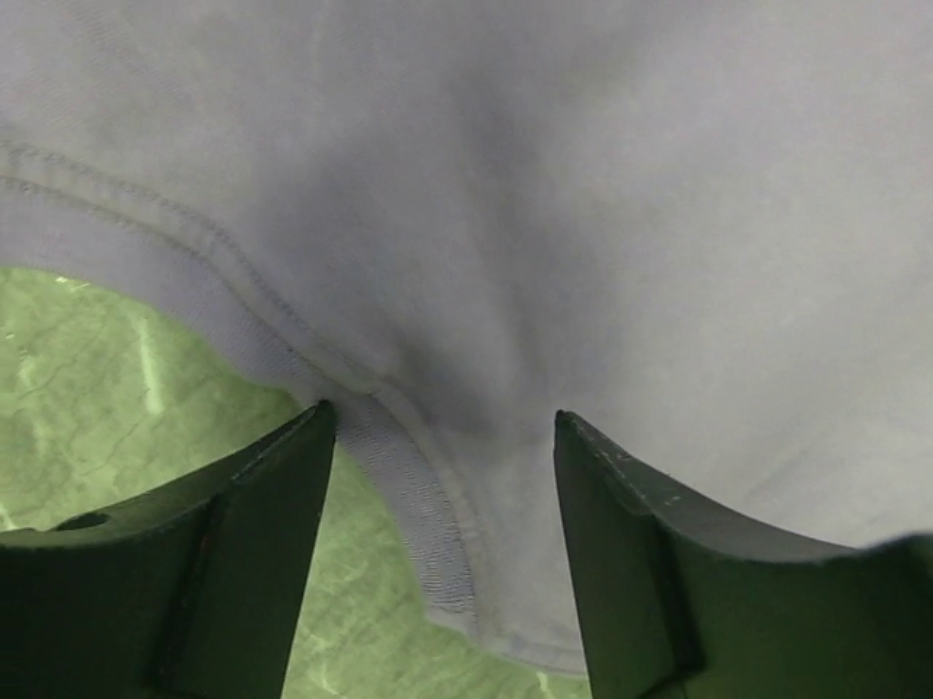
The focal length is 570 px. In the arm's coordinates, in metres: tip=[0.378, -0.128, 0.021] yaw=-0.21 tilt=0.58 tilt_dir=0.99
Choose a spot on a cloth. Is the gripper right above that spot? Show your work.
Cloth: at (461, 222)
Where the gripper would land: (434, 403)
Offset right in the image: about 0.007 m
Offset up in the image: about 0.050 m
Image right, in the arm's axes = (cos(yaw), sin(yaw)) = (cos(-0.21), sin(-0.21)) = (0.978, -0.208)
Image up, in the arm's axes = (-sin(yaw), cos(yaw)) = (0.208, 0.978)
Move = offset right * image right + offset up * image up = 0.007 * (0.978, -0.208) + 0.050 * (0.208, 0.978) = (0.017, 0.047) m
Target = tip + move = (0.378, -0.128) + (0.017, 0.047) = (0.395, -0.081) m
Distance to move = sqrt(0.017^2 + 0.047^2) = 0.050 m
Lined up (within 0.02 m)? 0.050 >= 0.02, so no
